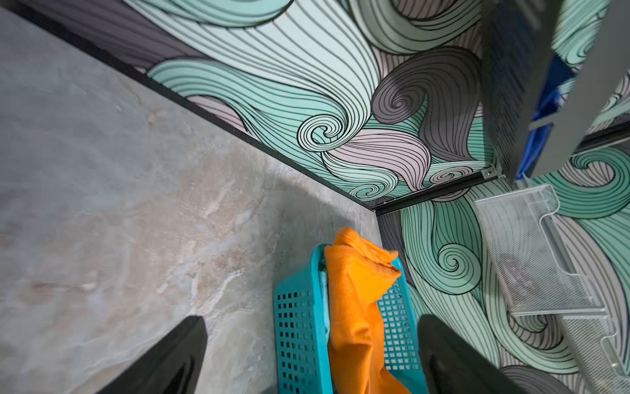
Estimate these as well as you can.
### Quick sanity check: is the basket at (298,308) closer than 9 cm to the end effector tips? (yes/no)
no

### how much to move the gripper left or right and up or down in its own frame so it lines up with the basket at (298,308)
left by 1.6 cm / down by 14.4 cm

